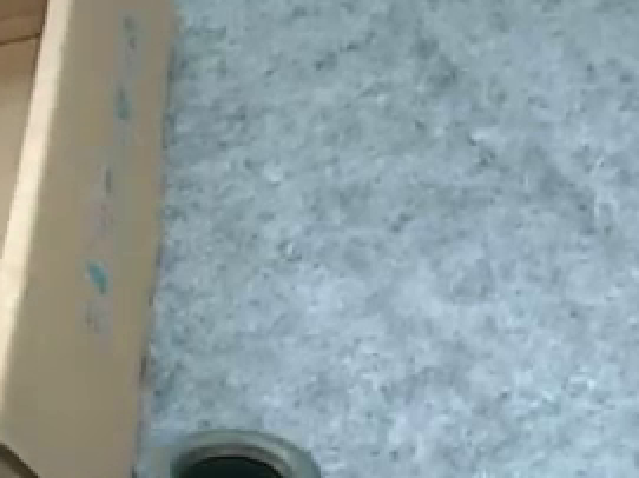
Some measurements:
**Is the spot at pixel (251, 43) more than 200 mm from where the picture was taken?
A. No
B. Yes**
B

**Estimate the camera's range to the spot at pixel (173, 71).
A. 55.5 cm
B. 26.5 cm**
B

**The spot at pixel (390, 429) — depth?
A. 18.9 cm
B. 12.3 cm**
A

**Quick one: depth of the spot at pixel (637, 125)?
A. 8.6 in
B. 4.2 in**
A

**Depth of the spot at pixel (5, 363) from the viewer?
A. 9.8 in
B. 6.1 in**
B

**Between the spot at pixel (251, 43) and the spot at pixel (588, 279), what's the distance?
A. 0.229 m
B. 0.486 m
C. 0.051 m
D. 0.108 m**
D

